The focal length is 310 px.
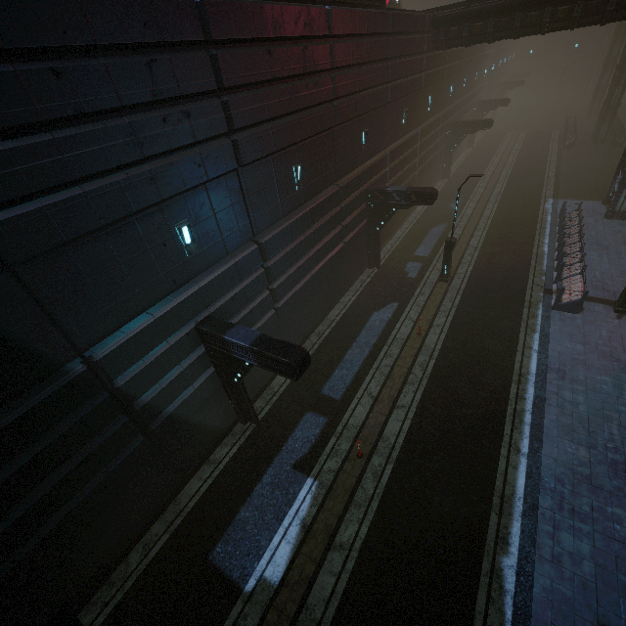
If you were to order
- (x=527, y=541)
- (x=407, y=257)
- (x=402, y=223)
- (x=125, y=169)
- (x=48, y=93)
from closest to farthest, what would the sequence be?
1. (x=48, y=93)
2. (x=125, y=169)
3. (x=527, y=541)
4. (x=407, y=257)
5. (x=402, y=223)

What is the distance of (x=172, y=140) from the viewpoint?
7281 millimetres

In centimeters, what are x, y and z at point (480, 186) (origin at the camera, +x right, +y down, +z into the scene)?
(1512, -1142, 2822)

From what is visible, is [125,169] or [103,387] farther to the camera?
[103,387]

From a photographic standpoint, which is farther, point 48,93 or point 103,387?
point 103,387

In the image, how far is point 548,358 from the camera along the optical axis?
1255 centimetres

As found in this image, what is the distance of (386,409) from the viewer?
38.3 feet

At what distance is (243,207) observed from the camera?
32.5 feet

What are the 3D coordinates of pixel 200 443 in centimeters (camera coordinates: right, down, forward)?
(-389, 449, 1077)

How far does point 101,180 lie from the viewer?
248 inches

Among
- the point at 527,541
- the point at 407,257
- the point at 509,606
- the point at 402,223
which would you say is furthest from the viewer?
the point at 402,223

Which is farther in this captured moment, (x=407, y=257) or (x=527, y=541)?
(x=407, y=257)

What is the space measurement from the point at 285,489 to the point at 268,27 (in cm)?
1371

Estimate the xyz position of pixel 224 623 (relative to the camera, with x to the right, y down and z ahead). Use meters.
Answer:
(-2.17, 7.60, 7.66)

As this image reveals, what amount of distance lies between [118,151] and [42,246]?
7.91 feet

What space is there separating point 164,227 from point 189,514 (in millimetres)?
8601

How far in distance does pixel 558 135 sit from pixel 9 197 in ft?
170

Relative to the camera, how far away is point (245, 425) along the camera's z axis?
11938mm

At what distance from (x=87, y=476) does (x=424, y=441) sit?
9630mm

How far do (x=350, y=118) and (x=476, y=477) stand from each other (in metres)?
14.6

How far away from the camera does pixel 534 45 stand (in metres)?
57.0

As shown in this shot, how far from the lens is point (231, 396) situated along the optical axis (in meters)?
10.9

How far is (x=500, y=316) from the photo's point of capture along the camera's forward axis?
582 inches
